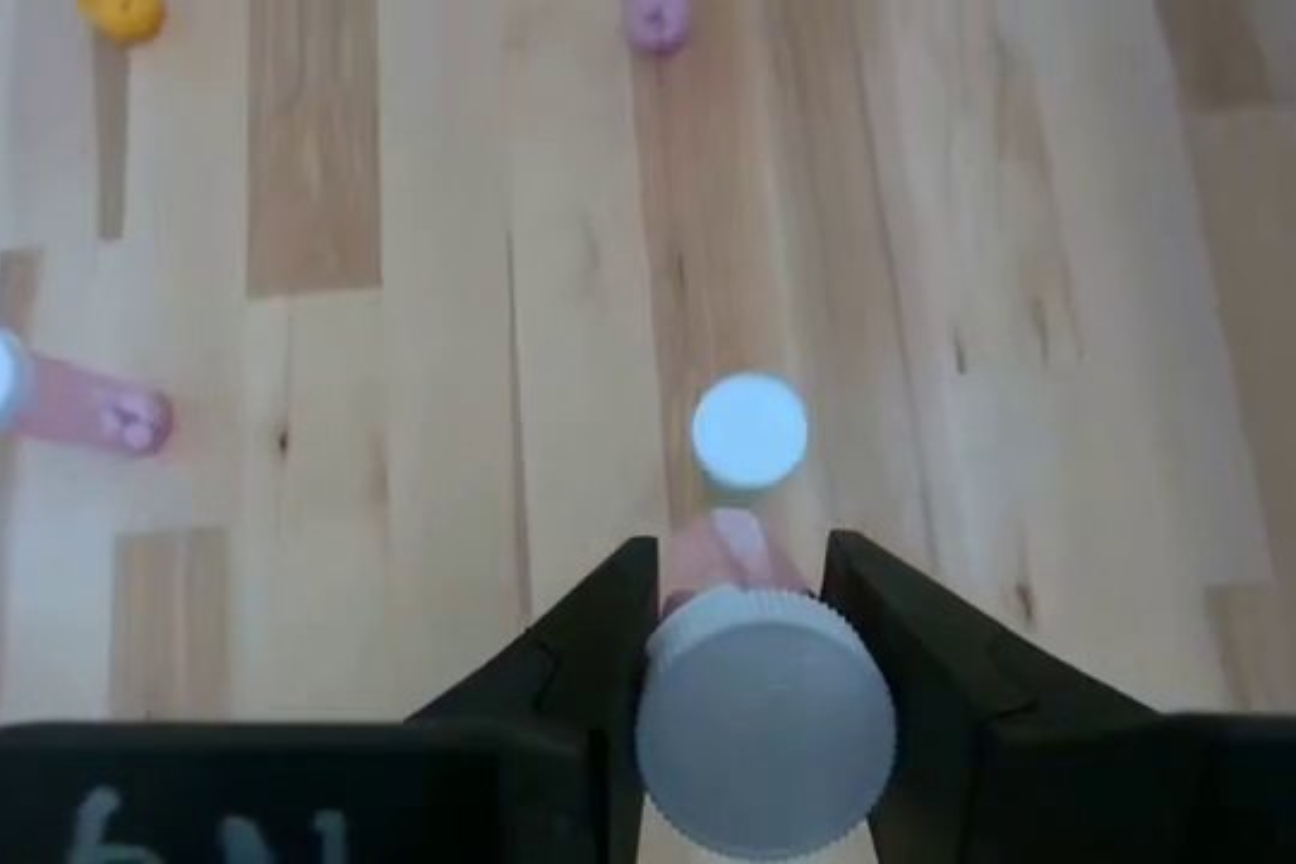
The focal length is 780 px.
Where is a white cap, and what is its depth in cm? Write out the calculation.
Location: (766, 723)
Endpoints: (640, 713), (893, 736)
Size in the image = √((893 - 640)² + (736 - 713)²) = 254 px
Actual size ≈ 2.4 cm
Depth = focal length × actual size / size in the image = 780 × 2.4 / 254 = 7.4 cm
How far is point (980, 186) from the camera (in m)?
0.249
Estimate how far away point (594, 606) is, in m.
0.081
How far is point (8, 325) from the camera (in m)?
0.259
